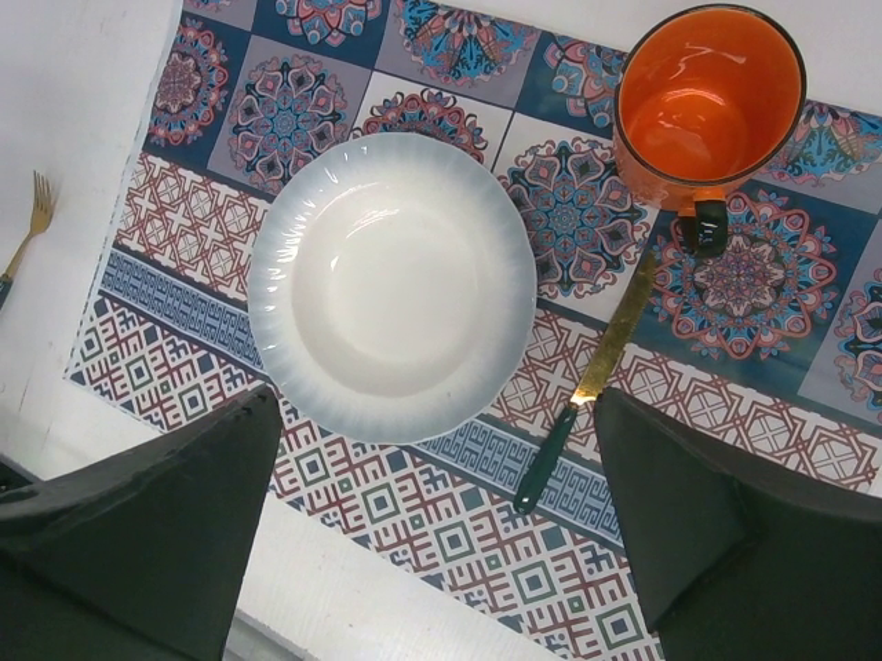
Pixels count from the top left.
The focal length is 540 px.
Sliding the camera sideways to get the orange mug out of the shot quickest, which way should it move, left or right?
=> Left
A card covers exactly one half of the image, right or left. Which half must it be if the orange mug is hidden?
=> Right
